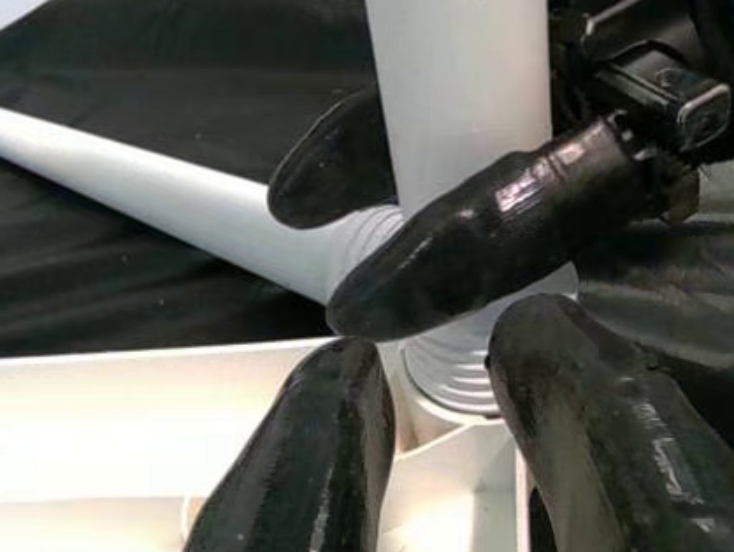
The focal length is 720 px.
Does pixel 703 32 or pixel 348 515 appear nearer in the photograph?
pixel 348 515

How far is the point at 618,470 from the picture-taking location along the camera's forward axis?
0.213 feet

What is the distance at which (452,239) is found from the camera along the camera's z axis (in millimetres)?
131

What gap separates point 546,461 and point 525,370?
1.2cm

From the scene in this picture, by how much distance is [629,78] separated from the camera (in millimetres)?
140

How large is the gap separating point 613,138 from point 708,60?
0.032 metres

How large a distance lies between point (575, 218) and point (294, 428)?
8.1cm

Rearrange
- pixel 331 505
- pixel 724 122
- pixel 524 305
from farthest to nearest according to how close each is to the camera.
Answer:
1. pixel 724 122
2. pixel 524 305
3. pixel 331 505

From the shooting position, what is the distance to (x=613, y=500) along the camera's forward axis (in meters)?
0.064

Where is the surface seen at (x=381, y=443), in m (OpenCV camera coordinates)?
(0.002, 0.020, 0.087)

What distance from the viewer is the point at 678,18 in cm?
14.6

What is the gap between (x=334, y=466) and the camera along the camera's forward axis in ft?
0.226

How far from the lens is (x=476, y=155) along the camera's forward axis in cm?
13.6

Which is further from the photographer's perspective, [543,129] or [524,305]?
[543,129]

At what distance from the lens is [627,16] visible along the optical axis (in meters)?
0.145

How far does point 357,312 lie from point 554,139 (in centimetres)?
5.2

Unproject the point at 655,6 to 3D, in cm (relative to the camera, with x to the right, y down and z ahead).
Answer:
(6.0, -5.6, 14.5)

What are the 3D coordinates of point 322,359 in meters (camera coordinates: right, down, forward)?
(-0.006, 0.010, 0.089)

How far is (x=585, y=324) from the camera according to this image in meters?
0.089

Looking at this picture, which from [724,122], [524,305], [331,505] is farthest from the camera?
[724,122]

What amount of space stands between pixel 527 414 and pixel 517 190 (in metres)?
0.055

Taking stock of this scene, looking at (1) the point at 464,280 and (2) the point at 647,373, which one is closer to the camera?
(2) the point at 647,373

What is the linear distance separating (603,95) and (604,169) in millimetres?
17
